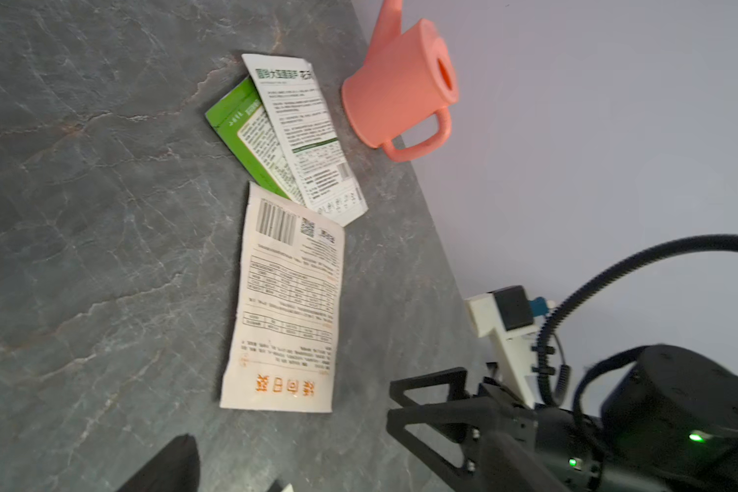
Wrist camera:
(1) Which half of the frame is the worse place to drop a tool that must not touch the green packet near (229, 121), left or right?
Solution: Left
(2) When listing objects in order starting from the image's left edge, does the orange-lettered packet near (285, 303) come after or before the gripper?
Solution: Before
